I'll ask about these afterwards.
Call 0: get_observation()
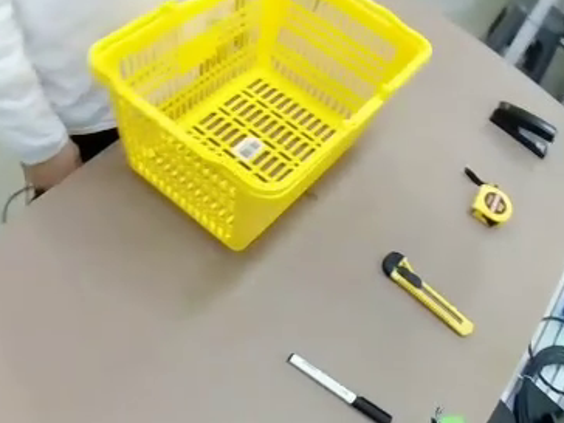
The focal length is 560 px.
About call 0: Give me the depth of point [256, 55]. Approx. 81.5 cm
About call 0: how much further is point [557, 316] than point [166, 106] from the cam Approx. 21.4 cm
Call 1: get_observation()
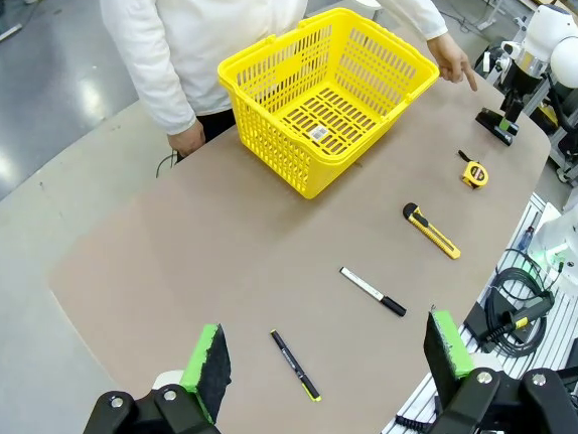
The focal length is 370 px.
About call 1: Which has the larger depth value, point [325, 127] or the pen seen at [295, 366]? Point [325, 127]
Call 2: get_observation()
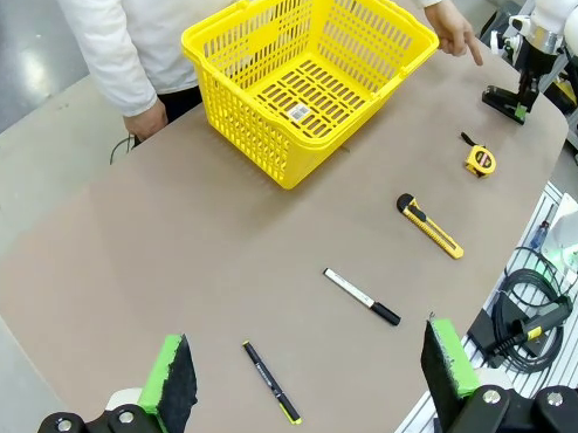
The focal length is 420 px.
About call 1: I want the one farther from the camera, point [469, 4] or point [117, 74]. Point [469, 4]
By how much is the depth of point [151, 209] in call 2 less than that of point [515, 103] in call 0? 35.8 cm
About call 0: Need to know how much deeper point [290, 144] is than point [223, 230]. Approx. 15.1 cm
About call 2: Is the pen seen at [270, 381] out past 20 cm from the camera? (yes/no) Yes
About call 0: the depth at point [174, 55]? Approx. 65.5 cm
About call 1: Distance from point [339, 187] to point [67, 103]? Approx. 181.2 cm
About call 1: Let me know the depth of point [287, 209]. Approx. 66.1 cm
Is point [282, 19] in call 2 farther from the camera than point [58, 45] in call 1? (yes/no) No
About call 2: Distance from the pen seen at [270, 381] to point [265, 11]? Approx. 55.4 cm
